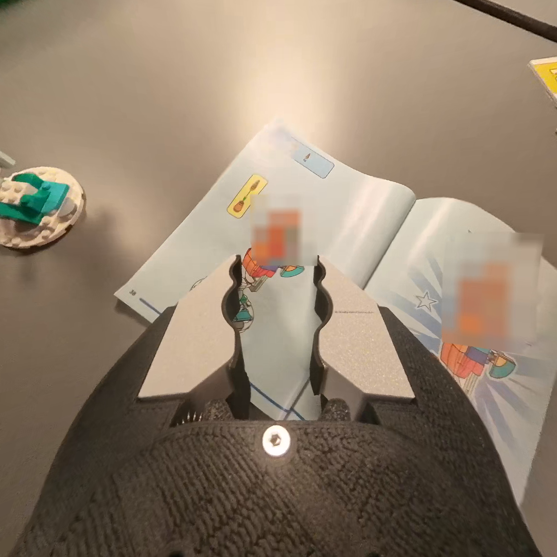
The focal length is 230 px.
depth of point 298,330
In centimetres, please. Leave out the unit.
14.5

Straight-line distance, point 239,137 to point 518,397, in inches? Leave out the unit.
9.9

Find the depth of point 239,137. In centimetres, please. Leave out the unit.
18.4

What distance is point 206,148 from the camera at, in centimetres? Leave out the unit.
18.3

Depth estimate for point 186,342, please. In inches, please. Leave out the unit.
3.1

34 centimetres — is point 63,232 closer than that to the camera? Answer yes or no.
yes

